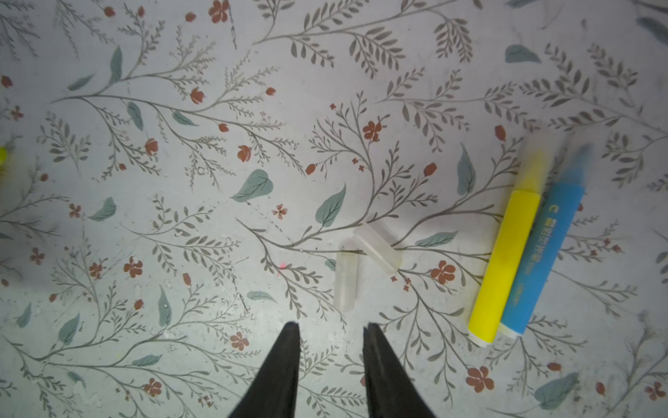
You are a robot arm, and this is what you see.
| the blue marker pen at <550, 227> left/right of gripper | right |
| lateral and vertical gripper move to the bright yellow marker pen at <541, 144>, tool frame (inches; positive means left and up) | (-5, 2) |
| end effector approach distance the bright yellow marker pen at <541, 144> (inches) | 4 |
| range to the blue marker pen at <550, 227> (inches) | 6 |
